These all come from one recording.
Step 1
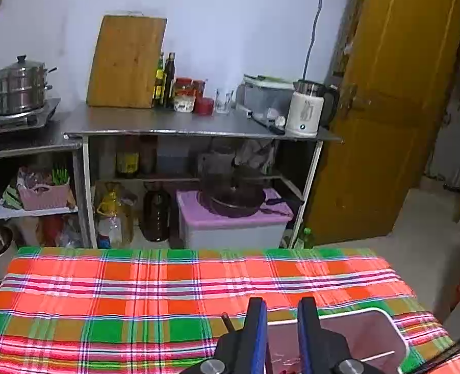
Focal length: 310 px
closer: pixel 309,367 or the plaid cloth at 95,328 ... Pixel 309,367.
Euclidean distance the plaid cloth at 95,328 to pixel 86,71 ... 1.34 meters.
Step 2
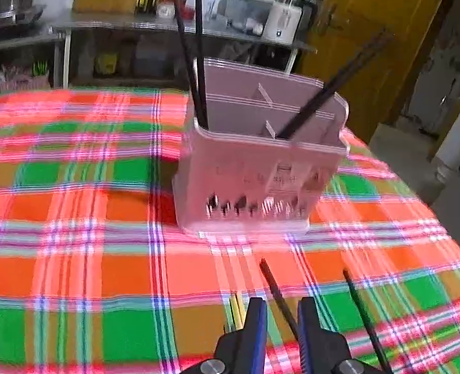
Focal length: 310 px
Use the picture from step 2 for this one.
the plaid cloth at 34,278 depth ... 0.22 meters.
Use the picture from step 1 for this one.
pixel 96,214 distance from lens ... 1.40 meters.
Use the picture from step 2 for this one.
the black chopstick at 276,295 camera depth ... 0.26 meters.
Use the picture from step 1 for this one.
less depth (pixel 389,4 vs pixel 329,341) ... Pixel 329,341.
